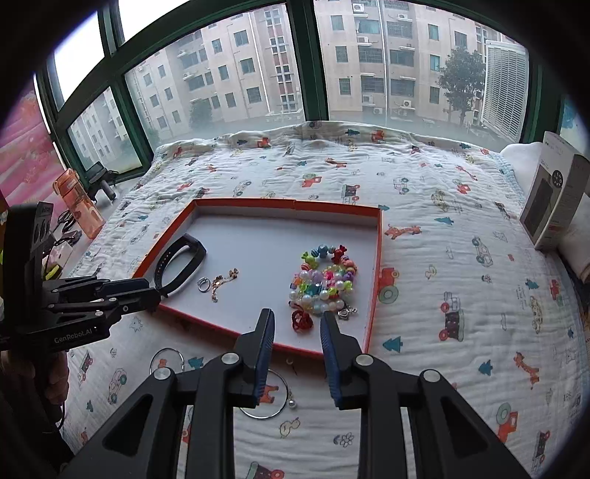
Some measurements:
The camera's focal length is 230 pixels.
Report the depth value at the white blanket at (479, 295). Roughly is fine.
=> 0.19 m.
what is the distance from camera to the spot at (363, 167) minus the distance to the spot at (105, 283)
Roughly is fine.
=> 0.22 m.
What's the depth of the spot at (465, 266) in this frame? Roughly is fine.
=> 0.22 m.
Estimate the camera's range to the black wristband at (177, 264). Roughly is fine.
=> 0.29 m.
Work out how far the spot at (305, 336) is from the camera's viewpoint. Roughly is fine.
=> 0.20 m.
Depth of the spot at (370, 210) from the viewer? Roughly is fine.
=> 0.27 m.
